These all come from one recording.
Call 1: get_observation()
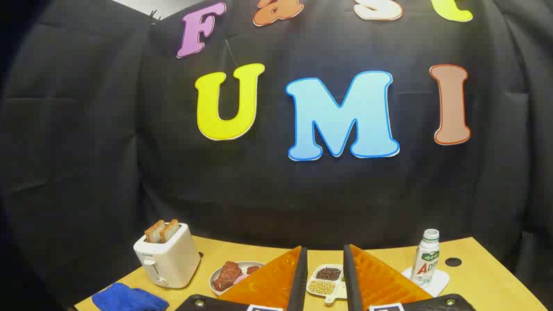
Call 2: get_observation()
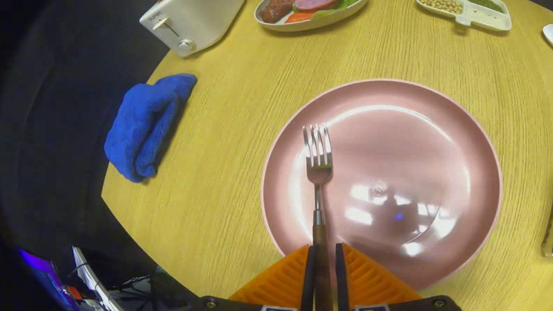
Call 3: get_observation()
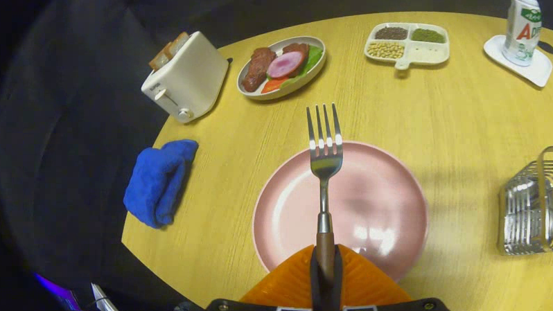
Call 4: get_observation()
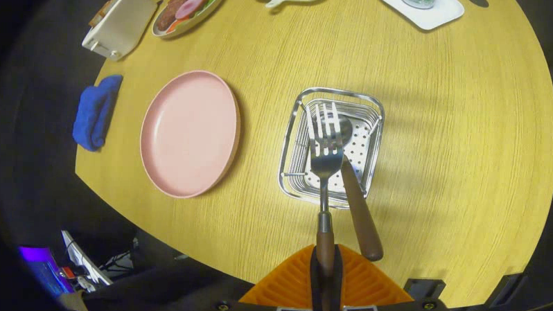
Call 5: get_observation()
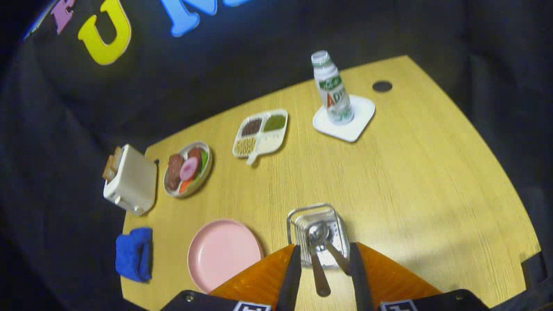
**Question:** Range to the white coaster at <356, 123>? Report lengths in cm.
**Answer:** 51.2

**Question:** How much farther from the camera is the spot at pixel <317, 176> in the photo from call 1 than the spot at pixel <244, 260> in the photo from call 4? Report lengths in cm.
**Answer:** 43.9

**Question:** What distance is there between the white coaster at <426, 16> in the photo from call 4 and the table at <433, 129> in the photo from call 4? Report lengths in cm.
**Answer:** 23.0

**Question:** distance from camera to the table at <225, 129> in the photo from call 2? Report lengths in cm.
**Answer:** 27.7

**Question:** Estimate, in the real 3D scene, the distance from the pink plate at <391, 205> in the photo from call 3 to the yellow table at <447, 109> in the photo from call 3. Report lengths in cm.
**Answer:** 17.8

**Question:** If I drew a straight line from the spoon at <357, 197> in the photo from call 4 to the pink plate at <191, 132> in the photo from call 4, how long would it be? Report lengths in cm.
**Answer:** 27.5

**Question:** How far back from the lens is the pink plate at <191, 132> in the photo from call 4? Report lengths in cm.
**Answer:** 34.0

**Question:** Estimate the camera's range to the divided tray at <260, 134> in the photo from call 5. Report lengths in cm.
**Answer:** 62.9

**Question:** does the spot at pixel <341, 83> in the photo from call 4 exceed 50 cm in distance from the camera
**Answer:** no

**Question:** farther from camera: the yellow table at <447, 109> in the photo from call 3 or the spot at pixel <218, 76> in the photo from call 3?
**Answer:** spot at pixel <218, 76> in the photo from call 3

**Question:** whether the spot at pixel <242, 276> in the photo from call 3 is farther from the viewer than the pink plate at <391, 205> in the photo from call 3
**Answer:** yes

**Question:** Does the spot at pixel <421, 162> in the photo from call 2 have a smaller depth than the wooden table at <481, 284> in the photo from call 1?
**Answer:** yes

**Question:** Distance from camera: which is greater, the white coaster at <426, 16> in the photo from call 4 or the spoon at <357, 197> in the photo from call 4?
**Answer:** white coaster

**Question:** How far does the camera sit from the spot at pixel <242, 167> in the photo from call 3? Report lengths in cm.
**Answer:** 35.5

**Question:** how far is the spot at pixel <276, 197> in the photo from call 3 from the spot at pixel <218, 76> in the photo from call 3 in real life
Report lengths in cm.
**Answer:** 39.3

